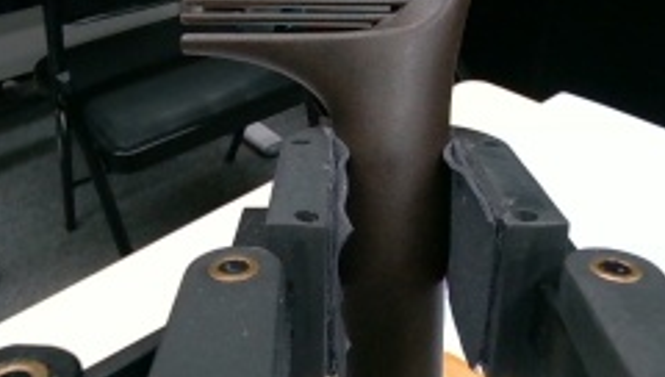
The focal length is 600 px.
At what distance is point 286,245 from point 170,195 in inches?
58.79

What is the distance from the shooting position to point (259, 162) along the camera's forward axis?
5.345ft

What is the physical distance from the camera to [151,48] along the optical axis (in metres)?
1.152

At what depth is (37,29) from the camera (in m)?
1.498

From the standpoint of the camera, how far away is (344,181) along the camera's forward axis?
3.81 inches

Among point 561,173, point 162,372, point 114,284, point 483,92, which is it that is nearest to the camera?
point 162,372

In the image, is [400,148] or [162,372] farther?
[400,148]

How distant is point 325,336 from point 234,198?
144.7 cm

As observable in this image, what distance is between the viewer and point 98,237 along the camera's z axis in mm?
1420

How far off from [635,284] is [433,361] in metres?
0.046

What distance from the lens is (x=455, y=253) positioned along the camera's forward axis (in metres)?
0.097

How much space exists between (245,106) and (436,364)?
0.968 m

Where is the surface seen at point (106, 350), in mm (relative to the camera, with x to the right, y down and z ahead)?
(-132, 95, 356)

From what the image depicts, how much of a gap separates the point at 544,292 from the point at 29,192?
1.683 m

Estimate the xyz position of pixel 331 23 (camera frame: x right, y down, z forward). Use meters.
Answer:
(0.000, -0.028, 0.100)

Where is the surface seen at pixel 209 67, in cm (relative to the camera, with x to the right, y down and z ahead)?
(-22.7, -22.3, 111.3)

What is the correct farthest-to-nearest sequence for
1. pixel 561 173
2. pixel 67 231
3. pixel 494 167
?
pixel 67 231 > pixel 561 173 > pixel 494 167

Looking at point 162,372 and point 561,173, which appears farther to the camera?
point 561,173

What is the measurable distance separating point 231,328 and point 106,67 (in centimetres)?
112.2

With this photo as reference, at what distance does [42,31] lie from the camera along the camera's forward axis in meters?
1.504

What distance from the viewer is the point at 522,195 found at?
0.086 meters

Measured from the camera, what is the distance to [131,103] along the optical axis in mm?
1018

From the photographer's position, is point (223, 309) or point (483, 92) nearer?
point (223, 309)
